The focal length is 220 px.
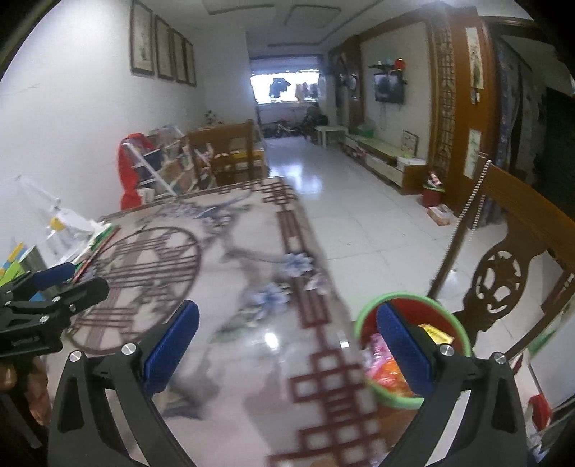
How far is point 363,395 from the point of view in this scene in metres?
0.207

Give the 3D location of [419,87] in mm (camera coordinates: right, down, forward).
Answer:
(1579, -1852, 1816)

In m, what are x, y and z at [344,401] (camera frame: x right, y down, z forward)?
(0.067, 0.186, 0.203)

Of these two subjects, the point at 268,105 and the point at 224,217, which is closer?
the point at 224,217

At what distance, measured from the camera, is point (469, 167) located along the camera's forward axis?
1.517m

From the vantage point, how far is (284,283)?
37.7 cm

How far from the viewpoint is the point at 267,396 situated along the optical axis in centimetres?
22.0

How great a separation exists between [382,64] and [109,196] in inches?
129.91

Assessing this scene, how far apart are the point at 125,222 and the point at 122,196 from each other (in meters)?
0.508

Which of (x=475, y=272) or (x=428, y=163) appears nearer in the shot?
(x=475, y=272)

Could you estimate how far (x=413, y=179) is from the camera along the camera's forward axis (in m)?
2.215

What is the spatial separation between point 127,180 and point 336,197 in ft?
6.584

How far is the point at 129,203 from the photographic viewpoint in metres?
1.000

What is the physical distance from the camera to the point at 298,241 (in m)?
0.472

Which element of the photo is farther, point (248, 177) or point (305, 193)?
point (305, 193)

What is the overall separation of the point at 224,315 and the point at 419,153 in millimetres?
2880

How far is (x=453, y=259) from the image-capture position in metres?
0.512

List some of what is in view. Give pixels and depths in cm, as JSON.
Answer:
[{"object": "red cloth", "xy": [133, 172], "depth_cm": 100.4}]
